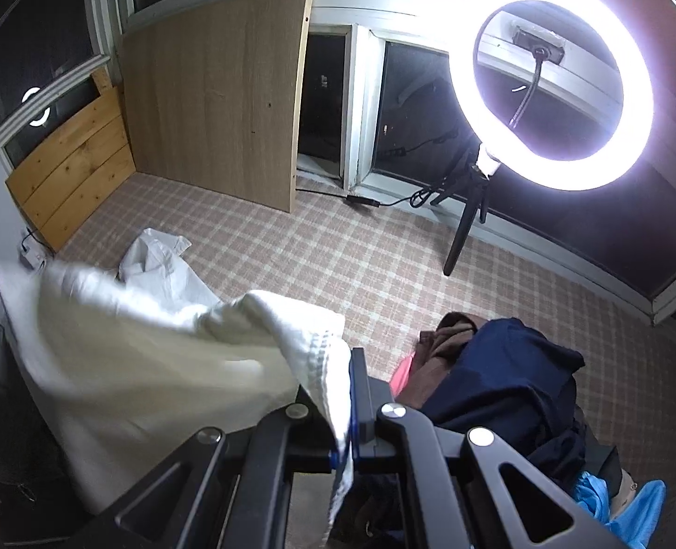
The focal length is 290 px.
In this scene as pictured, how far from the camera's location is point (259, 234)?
511 mm

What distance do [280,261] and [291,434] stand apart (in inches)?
16.56

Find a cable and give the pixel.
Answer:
(372, 199)

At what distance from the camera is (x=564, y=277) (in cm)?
46.5

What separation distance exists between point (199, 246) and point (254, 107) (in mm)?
273

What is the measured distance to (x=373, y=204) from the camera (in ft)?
1.727

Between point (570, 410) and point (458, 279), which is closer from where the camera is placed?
point (570, 410)

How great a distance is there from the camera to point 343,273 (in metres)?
0.459

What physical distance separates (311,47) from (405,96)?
0.198 meters

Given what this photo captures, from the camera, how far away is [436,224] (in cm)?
52.7

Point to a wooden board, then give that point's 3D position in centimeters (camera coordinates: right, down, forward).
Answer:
(214, 99), at (-23.7, -33.4, 44.0)

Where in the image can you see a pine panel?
[74,165]

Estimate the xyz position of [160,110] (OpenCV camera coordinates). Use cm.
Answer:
(-42.0, -38.8, 50.0)

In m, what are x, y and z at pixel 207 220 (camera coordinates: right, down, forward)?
(-0.265, -0.111, 0.536)

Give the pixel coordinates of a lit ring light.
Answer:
(549, 80)

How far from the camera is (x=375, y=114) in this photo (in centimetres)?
47.3

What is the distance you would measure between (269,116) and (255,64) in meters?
0.100

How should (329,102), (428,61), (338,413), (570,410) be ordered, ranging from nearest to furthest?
(338,413)
(570,410)
(428,61)
(329,102)

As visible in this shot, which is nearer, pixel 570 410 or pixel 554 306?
pixel 570 410

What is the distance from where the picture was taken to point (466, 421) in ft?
0.694

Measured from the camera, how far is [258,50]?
1.143 feet
